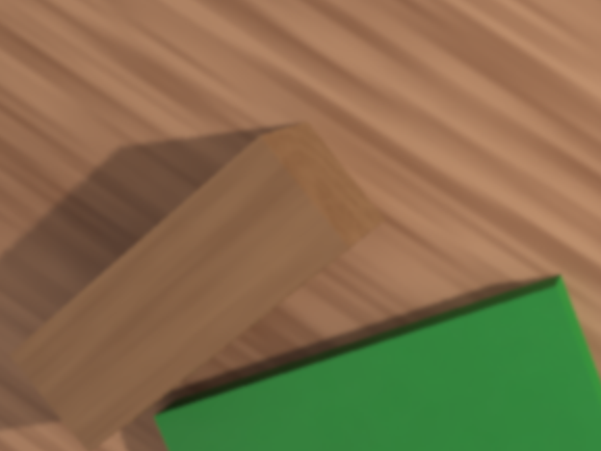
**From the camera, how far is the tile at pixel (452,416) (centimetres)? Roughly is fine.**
19 cm

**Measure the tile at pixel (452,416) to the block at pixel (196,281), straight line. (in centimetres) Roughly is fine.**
6 cm

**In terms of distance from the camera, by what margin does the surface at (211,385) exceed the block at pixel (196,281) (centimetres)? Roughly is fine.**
3 cm

